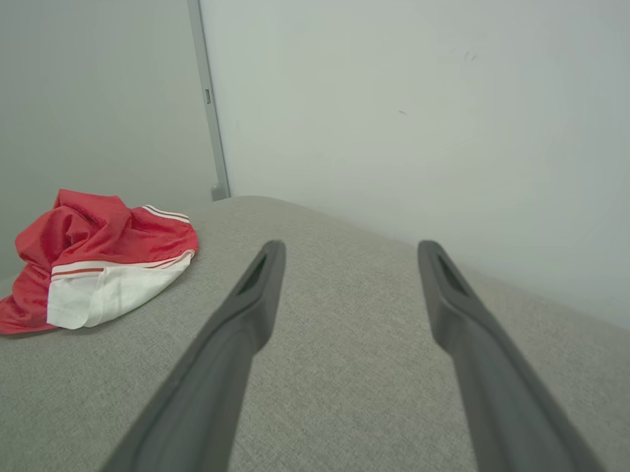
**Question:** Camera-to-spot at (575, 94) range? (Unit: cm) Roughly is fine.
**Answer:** roughly 39cm

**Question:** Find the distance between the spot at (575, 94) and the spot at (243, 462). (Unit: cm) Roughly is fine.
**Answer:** roughly 54cm

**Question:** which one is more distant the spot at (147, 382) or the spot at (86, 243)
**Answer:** the spot at (86, 243)

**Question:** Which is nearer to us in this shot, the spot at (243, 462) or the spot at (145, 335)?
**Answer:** the spot at (243, 462)

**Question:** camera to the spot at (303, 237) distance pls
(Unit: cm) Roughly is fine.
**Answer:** roughly 50cm

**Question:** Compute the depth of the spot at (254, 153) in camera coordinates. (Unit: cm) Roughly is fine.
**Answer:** roughly 92cm

